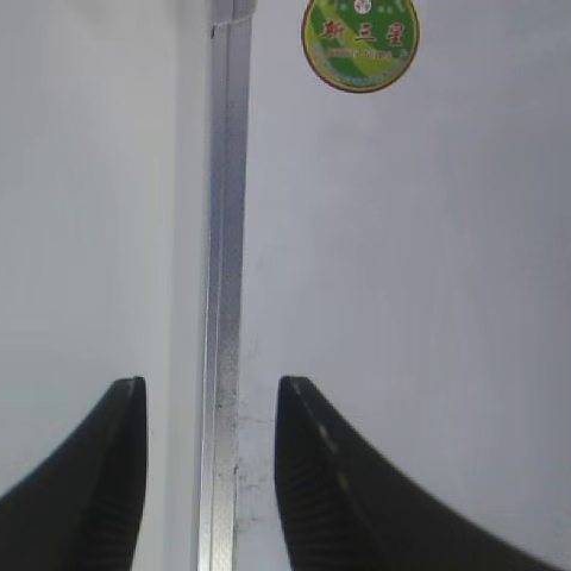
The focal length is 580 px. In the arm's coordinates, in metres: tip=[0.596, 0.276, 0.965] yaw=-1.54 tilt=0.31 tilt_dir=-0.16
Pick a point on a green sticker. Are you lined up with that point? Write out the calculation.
Green sticker: pixel (361, 42)
Where the gripper would land: (186, 317)
Gap right in the picture ≈ 0.079 m
Gap up in the picture ≈ 0.132 m
Picture right, in the arm's axes = (cos(yaw), sin(yaw)) = (cos(-1.54), sin(-1.54)) = (0.031, -1.000)
Picture up, in the arm's axes = (-sin(yaw), cos(yaw)) = (1.000, 0.031)
Move = gap right * picture right + gap up * picture up = 0.079 * (0.031, -1.000) + 0.132 * (1.000, 0.031) = (0.134, -0.075) m
Target = tip + move = (0.596, 0.276) + (0.134, -0.075) = (0.730, 0.201) m
Length of the move = sqrt(0.134^2 + (-0.075)^2) = 0.154 m
Lined up (within 0.02 m)? 0.154 >= 0.02, so no
